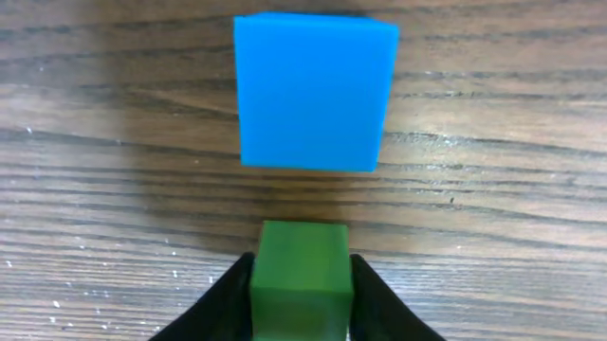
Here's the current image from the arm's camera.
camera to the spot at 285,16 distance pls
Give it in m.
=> About 0.062 m.
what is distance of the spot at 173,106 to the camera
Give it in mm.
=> The spot at 173,106 sits about 85 mm away.
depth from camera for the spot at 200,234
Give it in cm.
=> About 10.4 cm from the camera.
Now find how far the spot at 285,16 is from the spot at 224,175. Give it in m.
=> It comes to 0.049 m.
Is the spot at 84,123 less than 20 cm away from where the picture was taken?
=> Yep.
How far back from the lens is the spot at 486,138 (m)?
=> It's 0.085 m away.
